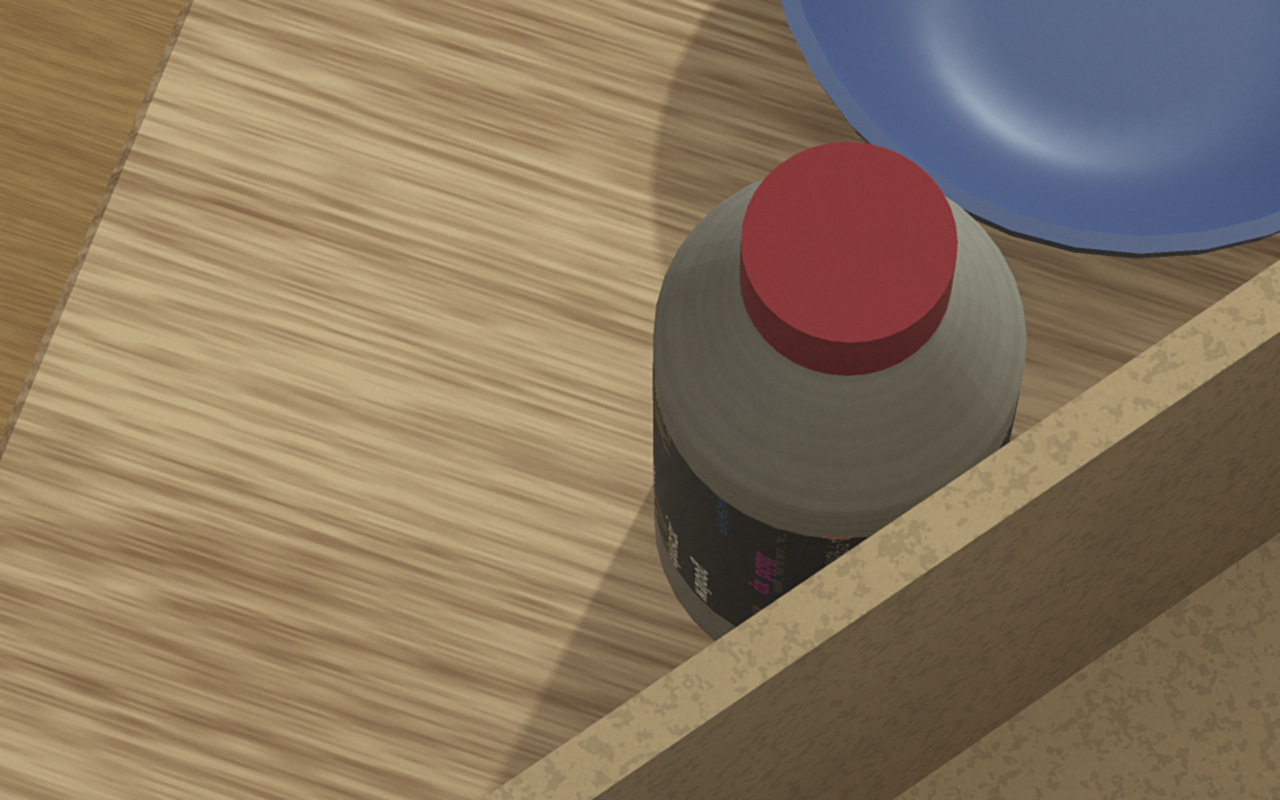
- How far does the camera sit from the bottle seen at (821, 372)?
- 64.5 cm
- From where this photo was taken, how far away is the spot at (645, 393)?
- 75.7 cm
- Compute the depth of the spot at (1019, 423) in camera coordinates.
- 75.5 cm
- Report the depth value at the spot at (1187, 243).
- 73.2 cm
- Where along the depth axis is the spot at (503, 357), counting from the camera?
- 75.9 cm
